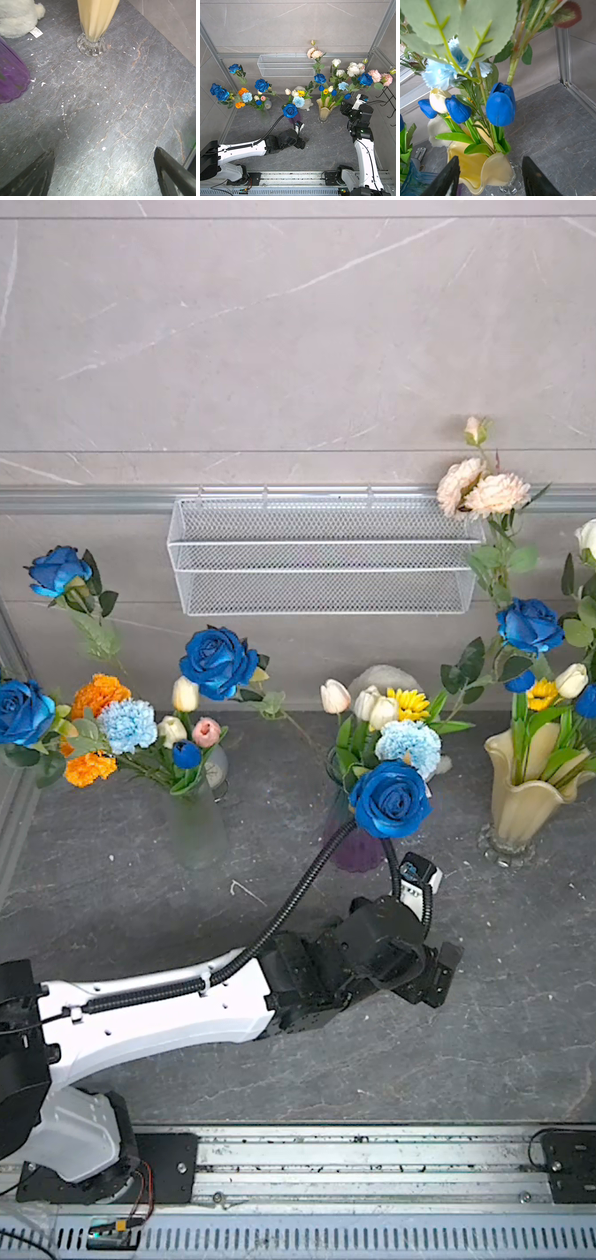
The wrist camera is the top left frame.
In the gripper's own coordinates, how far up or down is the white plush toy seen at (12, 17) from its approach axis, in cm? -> Up 12.4 cm.
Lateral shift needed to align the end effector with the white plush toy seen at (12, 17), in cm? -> Left 22.8 cm.
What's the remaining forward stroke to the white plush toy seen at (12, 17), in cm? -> 25.9 cm.
